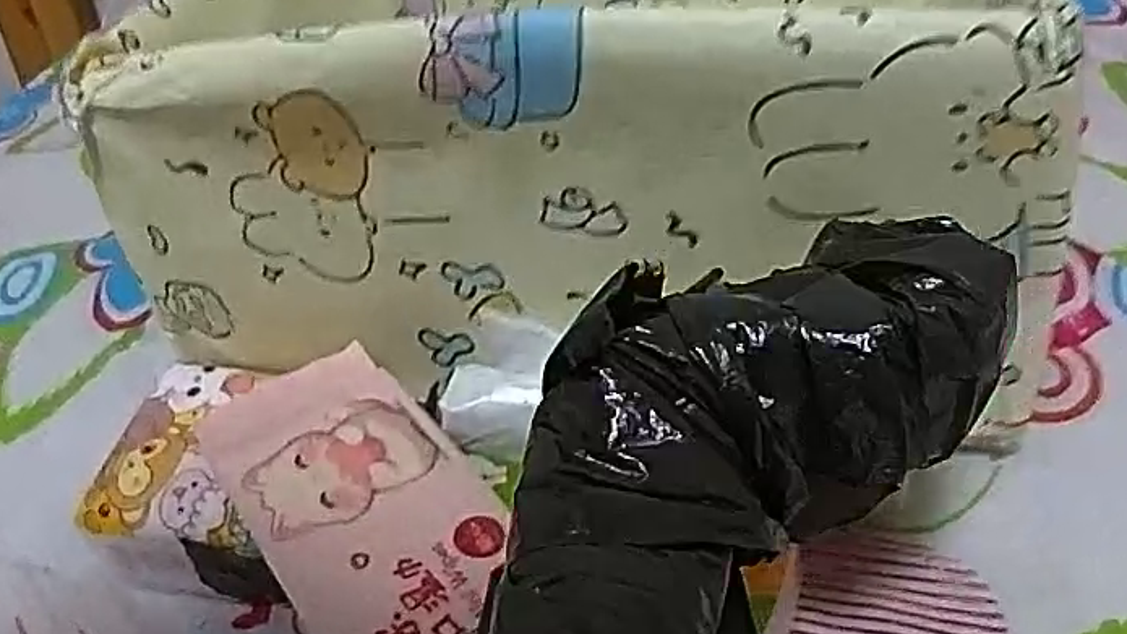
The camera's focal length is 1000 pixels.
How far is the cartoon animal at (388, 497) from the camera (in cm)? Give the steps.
Physical size ≈ 3.8 cm
Opposite edges: (270, 565), (464, 454)
Apparent size = √((464 - 270)² + (565 - 454)²) = 224 px
Distance = focal length × physical size / apparent size = 1000 × 3.8 / 224 = 17.0 cm
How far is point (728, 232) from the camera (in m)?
0.17
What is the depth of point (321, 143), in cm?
17.4
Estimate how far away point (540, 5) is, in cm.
29.5
